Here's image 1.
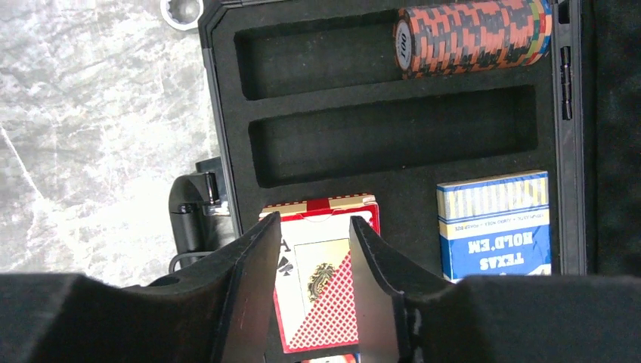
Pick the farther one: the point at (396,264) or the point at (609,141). point at (609,141)
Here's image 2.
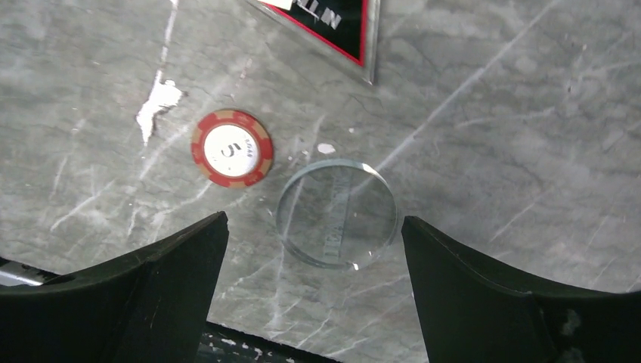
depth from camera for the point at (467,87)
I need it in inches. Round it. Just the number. 6
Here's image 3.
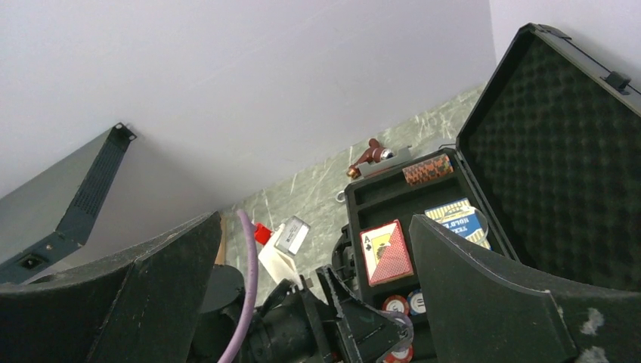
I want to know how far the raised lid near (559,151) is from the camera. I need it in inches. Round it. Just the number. 15
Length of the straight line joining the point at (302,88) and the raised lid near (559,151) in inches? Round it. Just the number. 18
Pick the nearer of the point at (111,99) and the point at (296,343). point at (296,343)
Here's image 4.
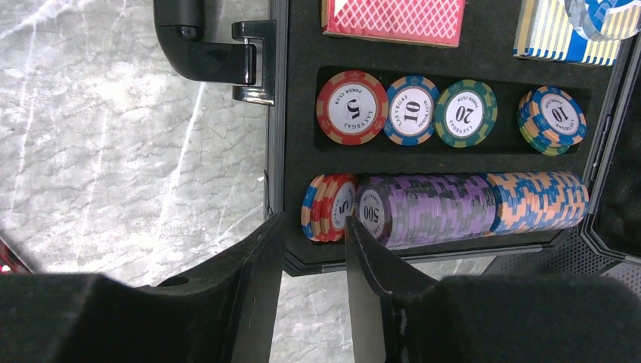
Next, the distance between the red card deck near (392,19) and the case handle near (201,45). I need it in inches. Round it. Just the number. 4
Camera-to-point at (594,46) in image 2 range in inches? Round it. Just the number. 6
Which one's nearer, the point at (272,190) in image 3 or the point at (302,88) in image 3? point at (302,88) in image 3
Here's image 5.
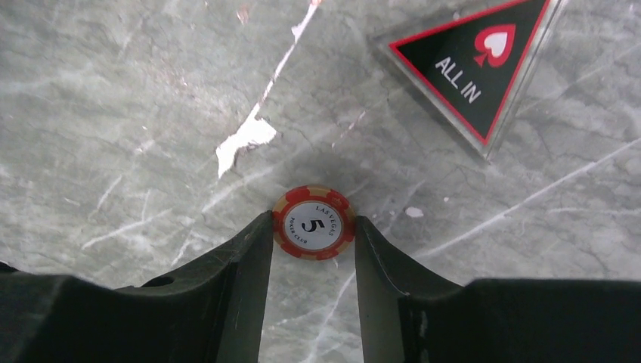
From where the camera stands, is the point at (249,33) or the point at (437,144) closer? point at (249,33)
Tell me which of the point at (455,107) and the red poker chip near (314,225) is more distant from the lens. red poker chip near (314,225)
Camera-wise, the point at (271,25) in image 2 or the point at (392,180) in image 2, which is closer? point at (271,25) in image 2
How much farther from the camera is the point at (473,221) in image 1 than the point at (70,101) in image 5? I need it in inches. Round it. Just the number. 3
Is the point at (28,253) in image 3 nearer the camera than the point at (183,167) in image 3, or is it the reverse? point at (28,253) in image 3
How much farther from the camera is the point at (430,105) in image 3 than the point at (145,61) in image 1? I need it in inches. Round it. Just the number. 19
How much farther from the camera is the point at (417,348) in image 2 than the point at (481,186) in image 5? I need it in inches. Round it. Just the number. 3
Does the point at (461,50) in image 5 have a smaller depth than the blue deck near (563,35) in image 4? Yes.
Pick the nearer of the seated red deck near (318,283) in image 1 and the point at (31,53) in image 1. seated red deck near (318,283) in image 1
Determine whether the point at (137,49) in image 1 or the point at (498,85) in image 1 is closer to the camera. point at (498,85) in image 1
